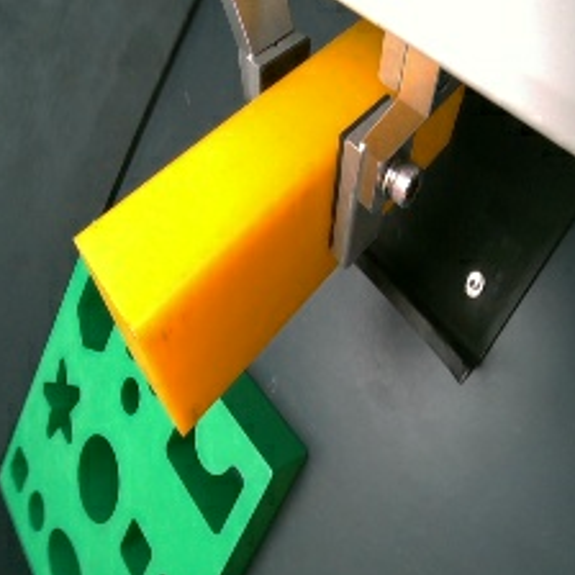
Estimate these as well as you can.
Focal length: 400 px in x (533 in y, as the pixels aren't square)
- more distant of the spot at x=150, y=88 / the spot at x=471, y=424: the spot at x=150, y=88
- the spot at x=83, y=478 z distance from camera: 340 millimetres
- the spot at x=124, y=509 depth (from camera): 308 millimetres
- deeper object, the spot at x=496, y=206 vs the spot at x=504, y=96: the spot at x=496, y=206
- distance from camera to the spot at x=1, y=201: 386 millimetres
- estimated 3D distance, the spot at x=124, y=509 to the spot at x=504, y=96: 328 millimetres
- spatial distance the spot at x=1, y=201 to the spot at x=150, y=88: 168 millimetres
